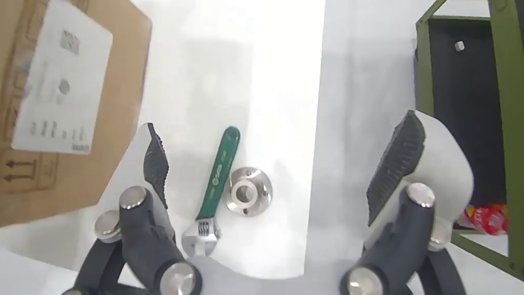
Prompt: distance from camera to the green-handled wrench at (217, 183), in centimeters?
Response: about 28.6 centimeters

Prompt: I need the width of the round metal flange at (250, 191). (in centimeters)
Response: about 5.6 centimeters

Prompt: Which is the more faraway one, the green metal rack at (513, 111) or the round metal flange at (250, 191)?
Response: the green metal rack

Prompt: how far between the round metal flange at (250, 191) and the green-handled wrench at (217, 183)
(in centimeters)
Response: about 3.9 centimeters

